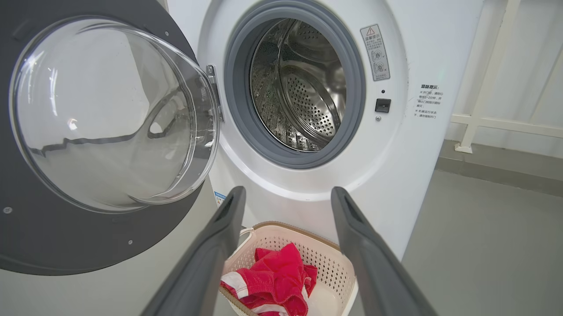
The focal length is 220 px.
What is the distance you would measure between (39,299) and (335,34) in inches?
37.05

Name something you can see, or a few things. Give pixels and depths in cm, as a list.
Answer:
- basket (297, 232): 54.3 cm
- railing (484, 88): 83.3 cm

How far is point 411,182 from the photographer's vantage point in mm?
354

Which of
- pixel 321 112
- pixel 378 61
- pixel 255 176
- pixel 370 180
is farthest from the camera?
pixel 321 112

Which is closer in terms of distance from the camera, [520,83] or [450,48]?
[450,48]

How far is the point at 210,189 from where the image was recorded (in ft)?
3.04

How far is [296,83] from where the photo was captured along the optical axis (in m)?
0.73

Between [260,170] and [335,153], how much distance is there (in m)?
0.22

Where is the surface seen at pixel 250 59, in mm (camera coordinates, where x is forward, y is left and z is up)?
(492, 65, 220)

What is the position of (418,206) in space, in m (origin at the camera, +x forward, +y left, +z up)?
(0.362, -0.235, -0.084)

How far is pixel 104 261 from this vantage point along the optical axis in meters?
0.30

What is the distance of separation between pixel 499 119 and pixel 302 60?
88.2cm

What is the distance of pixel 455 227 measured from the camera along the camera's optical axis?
0.67m

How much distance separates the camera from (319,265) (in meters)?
0.53

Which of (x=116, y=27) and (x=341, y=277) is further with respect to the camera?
(x=341, y=277)

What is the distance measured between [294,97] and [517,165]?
0.96 m

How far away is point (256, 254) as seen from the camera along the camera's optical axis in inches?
21.32

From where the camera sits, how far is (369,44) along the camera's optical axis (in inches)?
12.40
